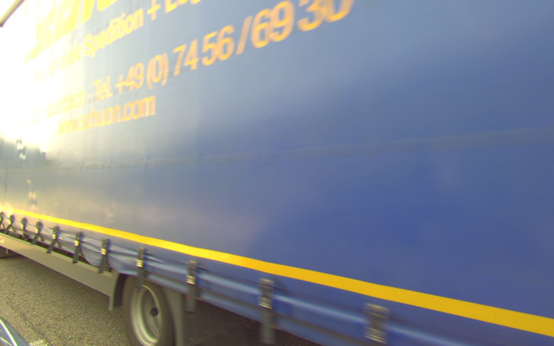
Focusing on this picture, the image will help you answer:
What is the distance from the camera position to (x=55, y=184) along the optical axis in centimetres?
345

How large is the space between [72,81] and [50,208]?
52.8 inches

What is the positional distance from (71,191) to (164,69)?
1.82 meters

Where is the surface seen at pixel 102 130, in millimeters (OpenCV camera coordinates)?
(-1480, -352, 2814)

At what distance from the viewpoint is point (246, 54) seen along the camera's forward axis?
5.11 ft

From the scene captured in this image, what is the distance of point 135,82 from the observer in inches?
98.8

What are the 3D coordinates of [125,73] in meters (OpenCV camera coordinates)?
(-1.19, -0.76, 2.60)

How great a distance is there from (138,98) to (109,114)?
1.53ft

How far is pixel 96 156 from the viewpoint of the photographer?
9.39 ft

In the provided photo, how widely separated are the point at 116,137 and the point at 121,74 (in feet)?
1.61

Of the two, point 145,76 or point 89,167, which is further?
point 89,167

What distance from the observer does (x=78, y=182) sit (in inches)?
120

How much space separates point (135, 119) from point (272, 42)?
151 centimetres

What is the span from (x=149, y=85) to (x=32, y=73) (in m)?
2.67

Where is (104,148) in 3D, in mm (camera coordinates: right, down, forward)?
(-1458, -196, 2803)

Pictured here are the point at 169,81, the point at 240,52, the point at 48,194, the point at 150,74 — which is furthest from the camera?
the point at 48,194

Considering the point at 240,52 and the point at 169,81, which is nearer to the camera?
the point at 240,52

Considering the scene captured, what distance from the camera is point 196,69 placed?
2089mm

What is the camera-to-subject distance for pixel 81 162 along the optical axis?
302cm

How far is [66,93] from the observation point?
132 inches

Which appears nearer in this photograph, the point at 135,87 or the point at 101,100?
the point at 135,87

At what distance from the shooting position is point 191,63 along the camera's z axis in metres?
1.89

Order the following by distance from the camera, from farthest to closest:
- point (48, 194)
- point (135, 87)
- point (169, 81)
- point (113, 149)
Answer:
1. point (48, 194)
2. point (113, 149)
3. point (135, 87)
4. point (169, 81)
